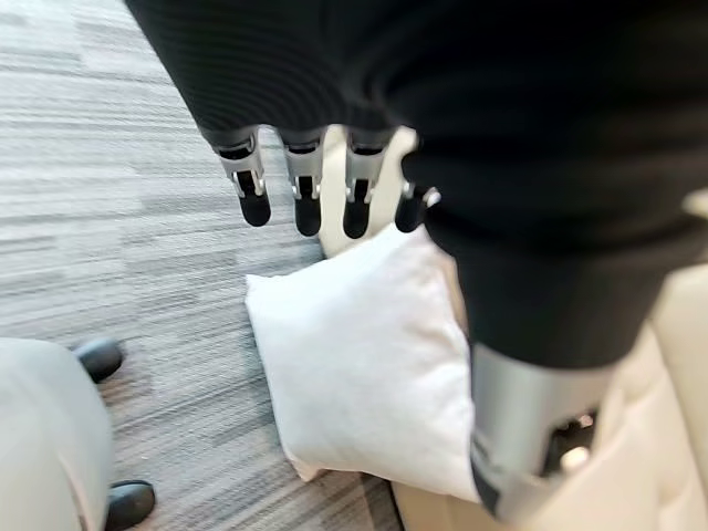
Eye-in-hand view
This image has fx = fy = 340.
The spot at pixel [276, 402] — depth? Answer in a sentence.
From the lens, the spot at pixel [276, 402] is about 26.5 inches away.
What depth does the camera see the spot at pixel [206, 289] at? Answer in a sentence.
From the viewpoint of this photo, the spot at pixel [206, 289] is 26.3 inches away.
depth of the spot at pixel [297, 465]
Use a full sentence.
The camera's distance to the spot at pixel [297, 465] comes out to 26.9 inches.
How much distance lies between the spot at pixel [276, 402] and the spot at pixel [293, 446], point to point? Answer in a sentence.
Taking depth into account, the spot at pixel [276, 402] and the spot at pixel [293, 446] are 3.5 inches apart.
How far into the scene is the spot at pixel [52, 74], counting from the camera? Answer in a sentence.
The camera depth at the spot at pixel [52, 74] is 24.3 inches.
